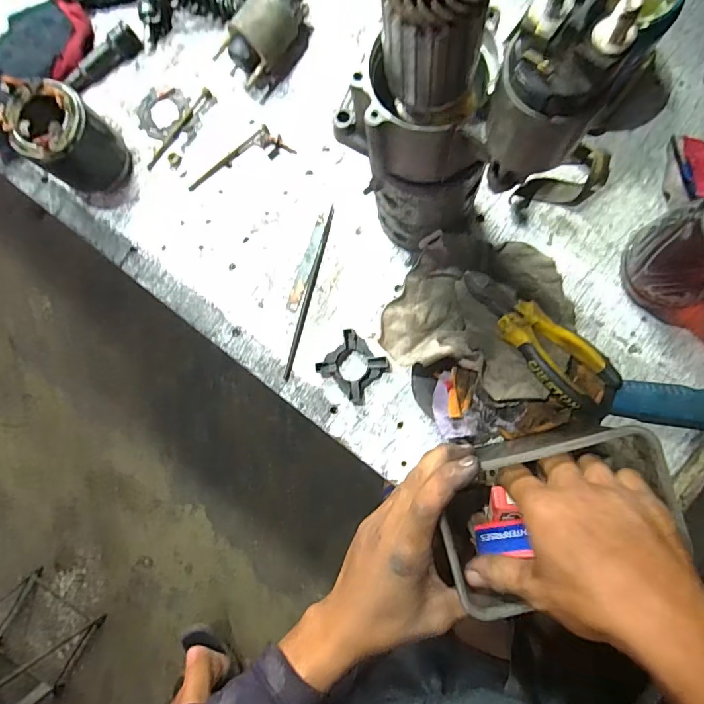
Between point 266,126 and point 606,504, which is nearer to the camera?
point 606,504

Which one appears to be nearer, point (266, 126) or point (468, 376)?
point (468, 376)

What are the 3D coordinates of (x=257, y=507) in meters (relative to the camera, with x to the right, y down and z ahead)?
(-0.293, 0.486, 1.368)

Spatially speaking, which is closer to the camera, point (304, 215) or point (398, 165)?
point (398, 165)

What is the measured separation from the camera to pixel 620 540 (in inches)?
9.38

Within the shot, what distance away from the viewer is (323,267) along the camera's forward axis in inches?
17.48

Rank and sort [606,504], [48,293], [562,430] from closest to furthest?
[606,504], [562,430], [48,293]

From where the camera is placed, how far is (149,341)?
1.47 metres

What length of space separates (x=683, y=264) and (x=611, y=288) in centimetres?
8.5

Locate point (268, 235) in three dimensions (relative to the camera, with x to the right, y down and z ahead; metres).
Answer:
(-0.084, -0.117, 0.457)

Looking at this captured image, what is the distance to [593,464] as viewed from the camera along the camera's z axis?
305 millimetres

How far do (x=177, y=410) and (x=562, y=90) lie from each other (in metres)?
1.43

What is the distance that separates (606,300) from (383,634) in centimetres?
34.5

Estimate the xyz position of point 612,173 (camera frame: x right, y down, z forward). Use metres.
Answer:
(0.248, -0.170, 0.419)

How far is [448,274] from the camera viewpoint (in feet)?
1.29

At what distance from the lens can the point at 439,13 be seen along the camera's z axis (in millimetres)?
188

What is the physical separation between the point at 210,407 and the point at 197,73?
1.08 m

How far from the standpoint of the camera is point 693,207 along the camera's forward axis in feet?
1.02

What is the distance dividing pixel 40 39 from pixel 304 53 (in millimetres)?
281

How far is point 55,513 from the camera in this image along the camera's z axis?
1.47 m

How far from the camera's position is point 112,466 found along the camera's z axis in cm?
143.2

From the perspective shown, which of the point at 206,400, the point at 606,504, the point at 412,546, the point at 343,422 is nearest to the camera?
the point at 606,504

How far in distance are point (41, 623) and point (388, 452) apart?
1615 millimetres
